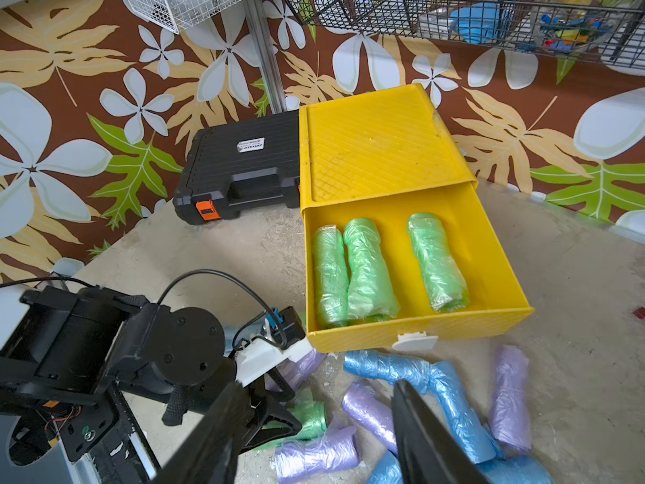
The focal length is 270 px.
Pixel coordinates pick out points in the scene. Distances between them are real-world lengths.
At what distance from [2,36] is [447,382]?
0.819m

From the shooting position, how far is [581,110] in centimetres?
43.1

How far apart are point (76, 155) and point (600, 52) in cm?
83.7

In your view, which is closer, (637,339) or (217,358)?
(217,358)

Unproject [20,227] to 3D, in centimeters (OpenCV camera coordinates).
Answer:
(-60.6, -2.7, 52.8)

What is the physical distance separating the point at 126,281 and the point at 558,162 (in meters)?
0.867

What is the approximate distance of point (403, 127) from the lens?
0.352 m

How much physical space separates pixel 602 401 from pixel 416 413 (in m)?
0.445

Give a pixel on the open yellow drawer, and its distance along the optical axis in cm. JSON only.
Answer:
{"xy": [411, 327], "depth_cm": 23.5}

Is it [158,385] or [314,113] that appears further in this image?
[314,113]

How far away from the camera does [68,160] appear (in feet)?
1.786

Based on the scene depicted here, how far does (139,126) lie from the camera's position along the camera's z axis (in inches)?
24.36

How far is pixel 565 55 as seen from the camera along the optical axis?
0.960 ft

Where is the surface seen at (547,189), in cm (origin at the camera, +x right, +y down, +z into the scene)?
(43.6, -9.5, 53.6)

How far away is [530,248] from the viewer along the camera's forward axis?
0.477 m

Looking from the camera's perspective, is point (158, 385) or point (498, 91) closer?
point (158, 385)

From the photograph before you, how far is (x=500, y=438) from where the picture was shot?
0.320 metres

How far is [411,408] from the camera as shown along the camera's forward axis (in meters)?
0.080
